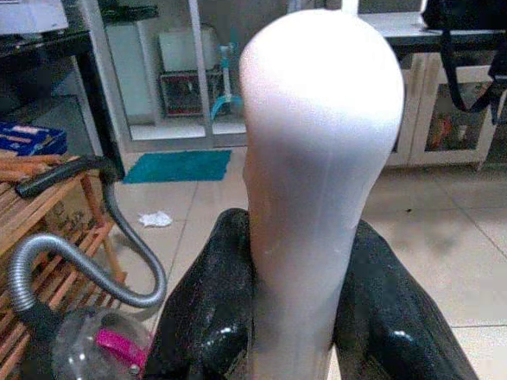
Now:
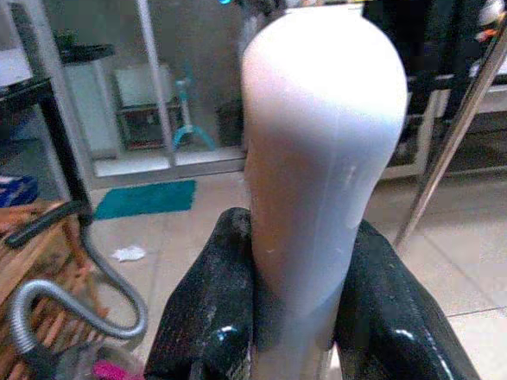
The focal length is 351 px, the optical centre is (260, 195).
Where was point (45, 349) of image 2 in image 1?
[46, 309]
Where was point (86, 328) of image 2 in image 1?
[102, 291]
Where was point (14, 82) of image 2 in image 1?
[49, 30]
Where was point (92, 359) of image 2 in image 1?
[97, 326]
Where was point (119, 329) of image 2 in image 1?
[134, 296]
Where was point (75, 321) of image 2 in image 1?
[91, 282]
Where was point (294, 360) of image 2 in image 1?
moved
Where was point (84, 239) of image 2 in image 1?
[106, 198]
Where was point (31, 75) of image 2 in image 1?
[68, 25]
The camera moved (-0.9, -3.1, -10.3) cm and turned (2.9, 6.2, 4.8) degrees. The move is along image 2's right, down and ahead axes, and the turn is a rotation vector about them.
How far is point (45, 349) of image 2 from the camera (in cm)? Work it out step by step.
In image 1: (46, 309)
Lens distortion: small
With the camera's turn undone = (46, 309) rotated by (-2.9, -6.2, -4.8) degrees = (-3, 360)
Shift in x = -3 - 45 = -48 px
Pixels from centre = -3 - 260 = -263 px
Depth = (focal length · move right - pixels from centre · move ahead) / shift = (351 · (-0.9) - (-263) · (-10.3)) / (-48) = (-315.9 - 2708.9) / (-48) = -3024.8 / (-48) = 63.0 cm
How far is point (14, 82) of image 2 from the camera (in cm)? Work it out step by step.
In image 1: (49, 30)
Lens distortion: small
With the camera's turn undone = (49, 30) rotated by (-2.9, -6.2, -4.8) degrees = (-15, 60)
Shift in x = -15 - 14 = -29 px
Pixels from centre = -15 - 260 = -275 px
Depth = (focal length · move right - pixels from centre · move ahead) / shift = (351 · (-0.9) - (-275) · (-10.3)) / (-29) = (-315.9 - 2832.5) / (-29) = -3148.4 / (-29) = 108.6 cm
